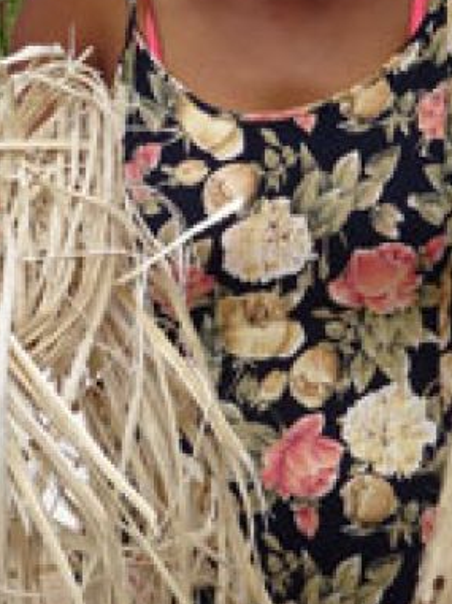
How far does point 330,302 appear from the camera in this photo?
6.10 ft

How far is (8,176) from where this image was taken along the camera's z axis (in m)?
1.72

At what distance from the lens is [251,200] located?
1832 millimetres

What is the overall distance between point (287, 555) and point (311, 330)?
17 cm

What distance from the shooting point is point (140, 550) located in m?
1.69

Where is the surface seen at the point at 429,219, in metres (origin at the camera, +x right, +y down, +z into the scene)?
(0.15, -0.06, 1.85)

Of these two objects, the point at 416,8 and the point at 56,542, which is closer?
the point at 56,542

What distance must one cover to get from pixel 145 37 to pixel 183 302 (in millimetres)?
271

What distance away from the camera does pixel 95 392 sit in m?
1.70

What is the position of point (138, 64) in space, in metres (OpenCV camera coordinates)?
(-0.07, -0.18, 1.89)

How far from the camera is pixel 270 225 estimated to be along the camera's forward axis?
183 centimetres

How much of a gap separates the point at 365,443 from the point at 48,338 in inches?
12.7

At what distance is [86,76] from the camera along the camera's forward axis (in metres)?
1.78

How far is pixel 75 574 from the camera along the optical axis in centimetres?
179

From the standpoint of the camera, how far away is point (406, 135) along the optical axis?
73.1 inches

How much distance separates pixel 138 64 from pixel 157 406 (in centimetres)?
32

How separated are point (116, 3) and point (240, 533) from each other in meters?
0.44

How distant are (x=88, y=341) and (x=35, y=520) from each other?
0.41 ft

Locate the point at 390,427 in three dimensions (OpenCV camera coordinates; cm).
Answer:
(12, 9, 188)
